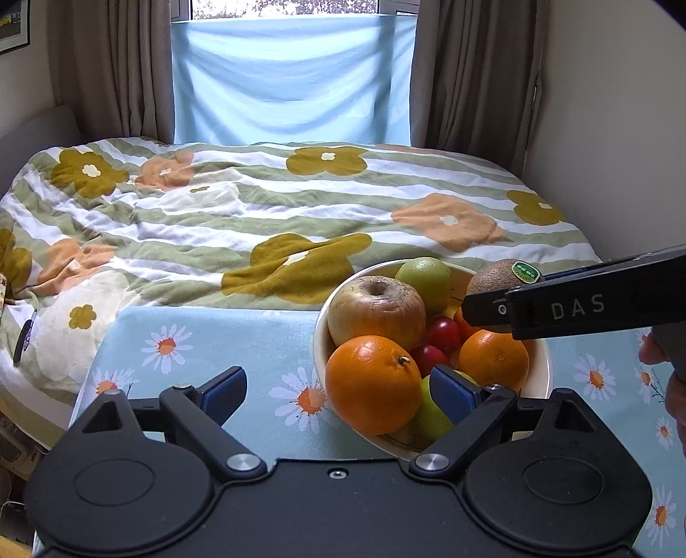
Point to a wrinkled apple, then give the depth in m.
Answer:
(376, 310), 0.217 m

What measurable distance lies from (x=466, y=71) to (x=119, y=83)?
1.510 meters

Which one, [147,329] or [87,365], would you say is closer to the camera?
[147,329]

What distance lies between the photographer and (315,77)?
1190 mm

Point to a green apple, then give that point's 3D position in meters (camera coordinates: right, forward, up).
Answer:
[424, 279], at (0.075, 0.271, 0.016)

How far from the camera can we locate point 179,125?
1286 mm

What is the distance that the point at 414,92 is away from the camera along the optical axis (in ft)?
3.786

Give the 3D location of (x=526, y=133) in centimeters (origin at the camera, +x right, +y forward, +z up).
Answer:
(83.8, 110.2, 73.3)

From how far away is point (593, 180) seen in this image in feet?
2.617

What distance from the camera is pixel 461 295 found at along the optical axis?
0.304 metres

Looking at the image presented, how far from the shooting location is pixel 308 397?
0.243m

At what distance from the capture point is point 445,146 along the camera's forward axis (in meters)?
1.289

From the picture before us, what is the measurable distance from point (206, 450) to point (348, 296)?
17.5cm

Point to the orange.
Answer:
(372, 384)

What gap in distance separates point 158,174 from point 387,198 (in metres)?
0.813

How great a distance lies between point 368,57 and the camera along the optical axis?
113.1cm

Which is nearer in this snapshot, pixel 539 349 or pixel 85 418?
pixel 85 418

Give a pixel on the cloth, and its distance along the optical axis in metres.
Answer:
[206, 339], 0.277 metres

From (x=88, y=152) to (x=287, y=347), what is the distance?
4.110ft

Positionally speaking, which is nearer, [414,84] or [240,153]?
[240,153]

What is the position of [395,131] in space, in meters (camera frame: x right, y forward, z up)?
(0.282, 1.392, 0.809)
